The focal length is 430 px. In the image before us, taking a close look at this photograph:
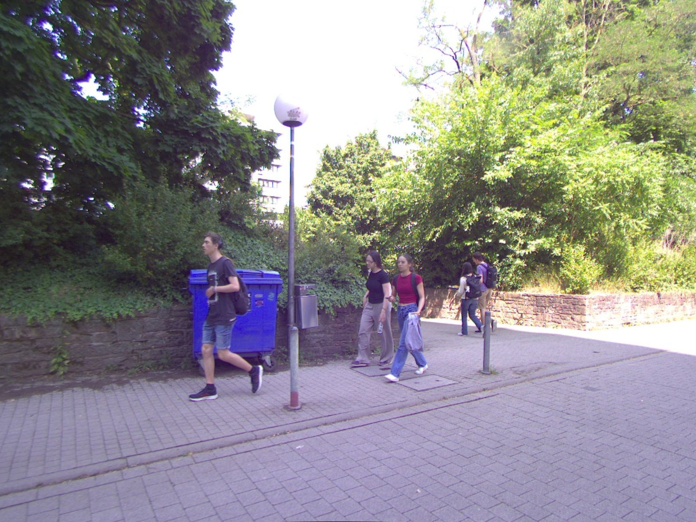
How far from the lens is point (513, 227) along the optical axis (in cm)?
1242

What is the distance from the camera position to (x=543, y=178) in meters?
12.6

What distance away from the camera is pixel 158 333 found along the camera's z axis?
19.4ft

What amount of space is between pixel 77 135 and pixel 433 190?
10.5 metres

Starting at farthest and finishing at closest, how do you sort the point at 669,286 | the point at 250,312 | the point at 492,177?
the point at 669,286, the point at 492,177, the point at 250,312

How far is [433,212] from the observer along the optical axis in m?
13.2

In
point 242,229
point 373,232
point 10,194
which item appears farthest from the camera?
point 373,232

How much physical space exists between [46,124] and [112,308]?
231 centimetres

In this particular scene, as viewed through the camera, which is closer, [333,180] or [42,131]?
[42,131]

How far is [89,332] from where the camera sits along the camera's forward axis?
562 cm

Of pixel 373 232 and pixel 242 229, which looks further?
pixel 373 232

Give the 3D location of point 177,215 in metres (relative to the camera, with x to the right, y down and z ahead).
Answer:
(-2.53, -0.65, 6.29)

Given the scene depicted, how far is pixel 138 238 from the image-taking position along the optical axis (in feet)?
19.7

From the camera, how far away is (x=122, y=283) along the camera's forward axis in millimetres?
6296

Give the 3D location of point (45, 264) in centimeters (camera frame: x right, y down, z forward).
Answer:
(-448, 4, 626)

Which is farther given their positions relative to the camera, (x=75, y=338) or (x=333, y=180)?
(x=333, y=180)

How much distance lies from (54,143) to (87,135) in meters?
1.08

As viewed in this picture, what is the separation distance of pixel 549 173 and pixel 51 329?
12.2 m

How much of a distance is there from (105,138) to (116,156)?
1.28 ft

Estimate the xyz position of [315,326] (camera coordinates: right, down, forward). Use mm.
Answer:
(-537, 1040, 6997)

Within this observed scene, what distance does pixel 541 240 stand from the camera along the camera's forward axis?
38.1ft

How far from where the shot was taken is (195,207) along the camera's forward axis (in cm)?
702

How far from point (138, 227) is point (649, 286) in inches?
531
